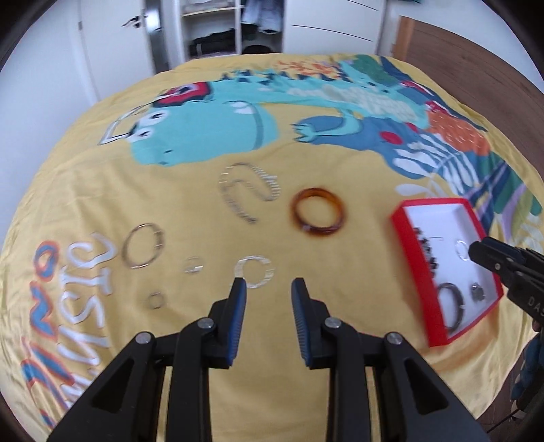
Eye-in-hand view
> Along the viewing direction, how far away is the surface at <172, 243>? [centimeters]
25.4
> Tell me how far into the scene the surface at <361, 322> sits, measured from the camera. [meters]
0.201
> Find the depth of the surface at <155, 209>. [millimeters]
277
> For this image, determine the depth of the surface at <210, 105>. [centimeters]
44.9
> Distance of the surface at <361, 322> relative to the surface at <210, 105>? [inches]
21.6
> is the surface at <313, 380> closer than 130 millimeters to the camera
No.
